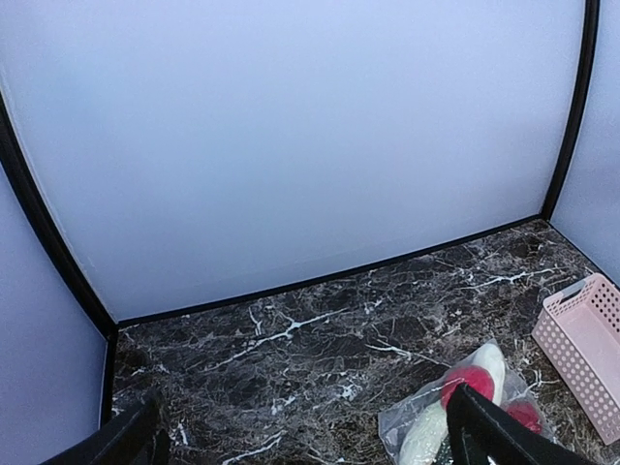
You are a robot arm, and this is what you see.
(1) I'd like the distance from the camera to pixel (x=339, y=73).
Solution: about 0.475 metres
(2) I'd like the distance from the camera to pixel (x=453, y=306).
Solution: about 0.584 metres
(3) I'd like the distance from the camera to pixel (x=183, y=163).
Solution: about 0.491 metres
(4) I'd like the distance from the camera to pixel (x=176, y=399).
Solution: about 0.473 metres
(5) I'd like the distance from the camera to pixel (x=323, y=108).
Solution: about 0.503 metres
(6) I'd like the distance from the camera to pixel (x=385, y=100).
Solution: about 0.520 metres
